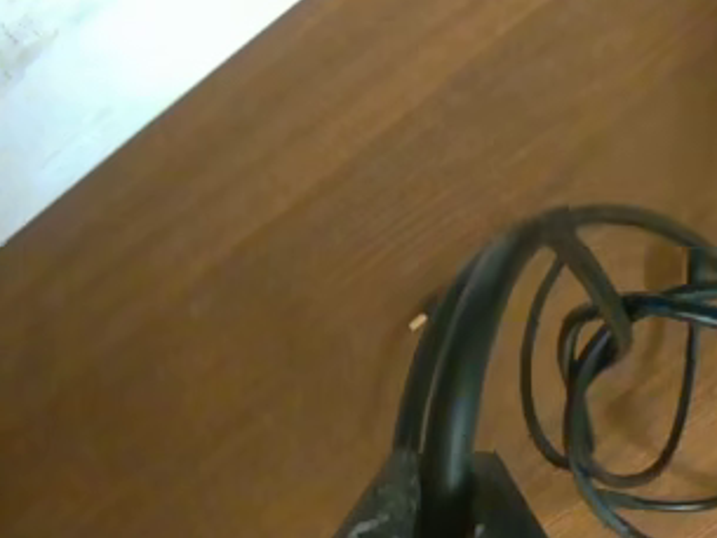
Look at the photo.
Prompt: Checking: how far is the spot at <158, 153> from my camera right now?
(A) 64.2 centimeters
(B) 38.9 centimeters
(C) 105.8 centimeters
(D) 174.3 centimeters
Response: (A) 64.2 centimeters

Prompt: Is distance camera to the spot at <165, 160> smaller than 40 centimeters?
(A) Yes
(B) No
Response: (B) No

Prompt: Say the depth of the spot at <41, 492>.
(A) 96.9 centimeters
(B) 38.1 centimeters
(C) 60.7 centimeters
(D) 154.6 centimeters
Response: (C) 60.7 centimeters

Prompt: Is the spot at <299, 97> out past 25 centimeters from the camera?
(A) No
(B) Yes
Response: (B) Yes

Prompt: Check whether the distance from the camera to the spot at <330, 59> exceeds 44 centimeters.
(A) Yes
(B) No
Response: (A) Yes

